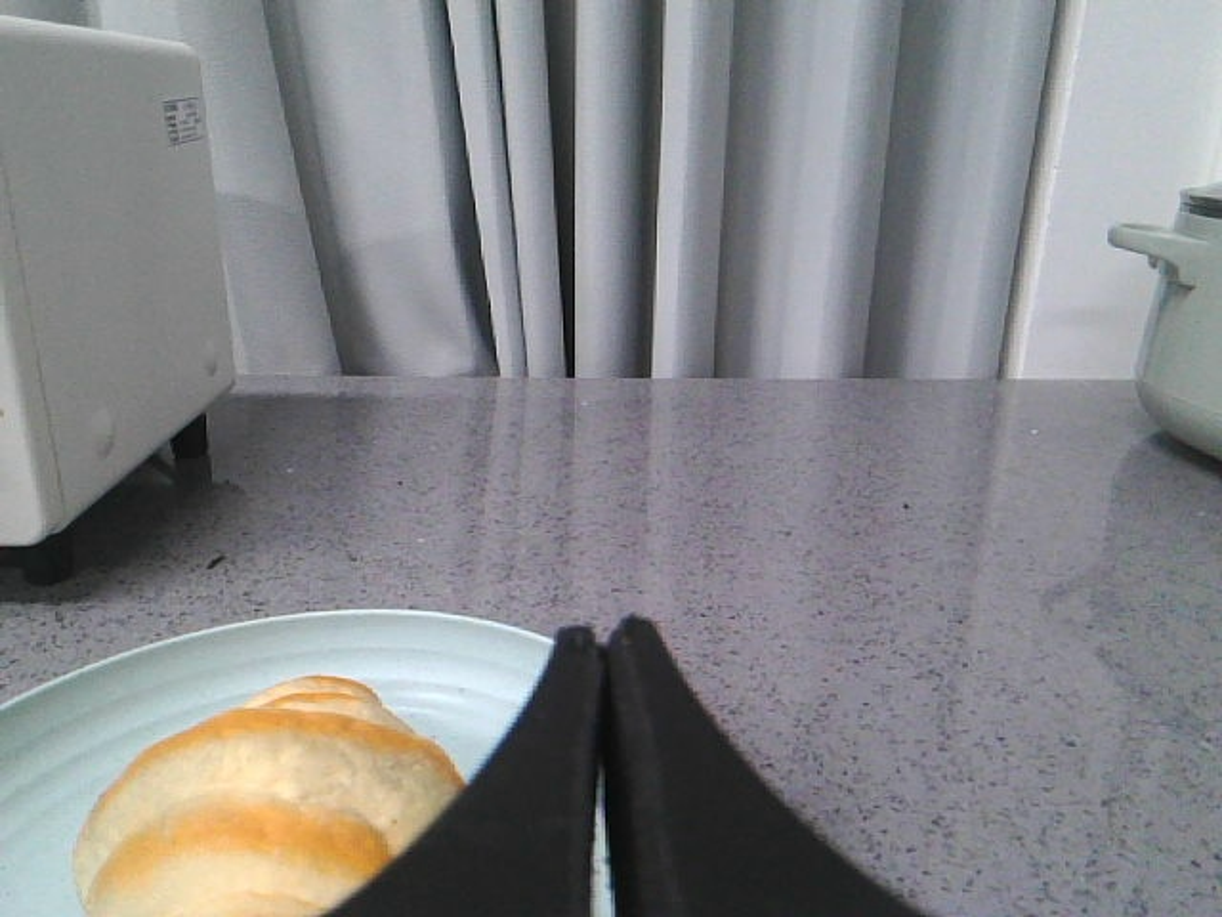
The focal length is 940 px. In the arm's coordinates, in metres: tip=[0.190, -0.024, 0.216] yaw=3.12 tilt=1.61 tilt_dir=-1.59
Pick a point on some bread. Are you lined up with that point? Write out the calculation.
Bread: at (258, 805)
Where the gripper would land if lowered straight down: below the image
Offset right in the image ≈ -0.066 m
Offset up in the image ≈ 0.048 m
Image right, in the arm's axes = (cos(yaw), sin(yaw)) = (cos(3.12), sin(3.12)) = (-1.000, 0.022)
Image up, in the arm's axes = (-sin(yaw), cos(yaw)) = (-0.022, -1.000)
Move = offset right × image right + offset up × image up = -0.066 × (-1.000, 0.022) + 0.048 × (-0.022, -1.000) = (0.065, -0.049) m
New position = tip + move = (0.190, -0.024) + (0.065, -0.049) = (0.255, -0.073) m
Length of the move = √(0.065² + (-0.049)²) = 0.081 m
Lined up (within 0.02 m)? 0.081 ≥ 0.02, so no
